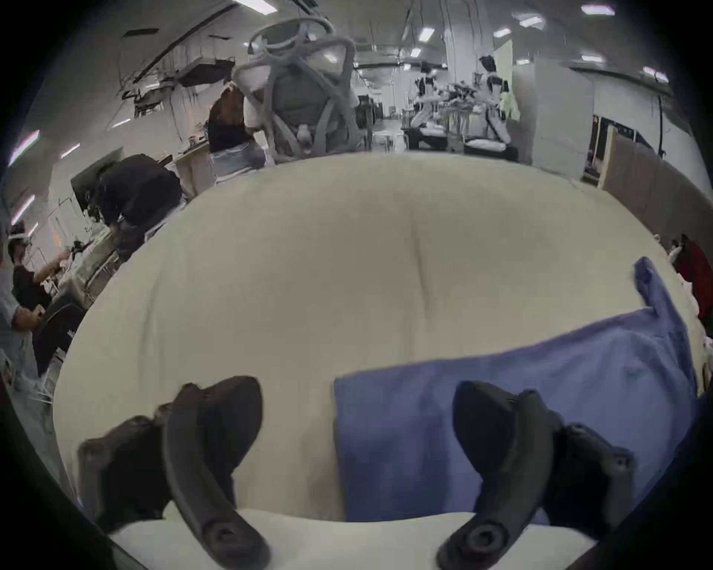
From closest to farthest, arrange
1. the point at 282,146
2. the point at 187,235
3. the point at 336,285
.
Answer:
the point at 336,285
the point at 187,235
the point at 282,146

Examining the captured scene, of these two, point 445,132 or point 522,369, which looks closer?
point 522,369

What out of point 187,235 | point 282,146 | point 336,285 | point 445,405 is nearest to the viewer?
point 445,405

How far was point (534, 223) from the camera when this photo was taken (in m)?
0.270

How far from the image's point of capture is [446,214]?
0.982 feet

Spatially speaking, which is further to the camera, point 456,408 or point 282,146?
point 282,146

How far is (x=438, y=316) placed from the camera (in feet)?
0.570

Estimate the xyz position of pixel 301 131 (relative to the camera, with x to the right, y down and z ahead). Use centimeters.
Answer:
(-23.8, -65.7, 72.9)

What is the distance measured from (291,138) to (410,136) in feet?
8.997

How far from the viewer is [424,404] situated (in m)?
0.123

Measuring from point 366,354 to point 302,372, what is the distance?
5.1 centimetres

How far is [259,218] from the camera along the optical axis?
0.369 meters

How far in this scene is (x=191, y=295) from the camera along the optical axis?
23.4cm

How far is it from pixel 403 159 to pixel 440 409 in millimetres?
676

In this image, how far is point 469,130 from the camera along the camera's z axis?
93.43 inches

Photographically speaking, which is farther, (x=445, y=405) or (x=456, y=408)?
(x=445, y=405)

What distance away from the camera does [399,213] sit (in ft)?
1.027

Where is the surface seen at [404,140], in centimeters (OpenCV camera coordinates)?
(74.1, -229.6, 277.4)

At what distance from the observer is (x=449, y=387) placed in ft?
0.411

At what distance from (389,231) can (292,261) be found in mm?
133

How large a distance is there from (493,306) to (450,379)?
0.089m

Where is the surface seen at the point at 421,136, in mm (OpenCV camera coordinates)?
(983, -2278, 2611)

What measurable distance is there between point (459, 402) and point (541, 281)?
0.650 feet
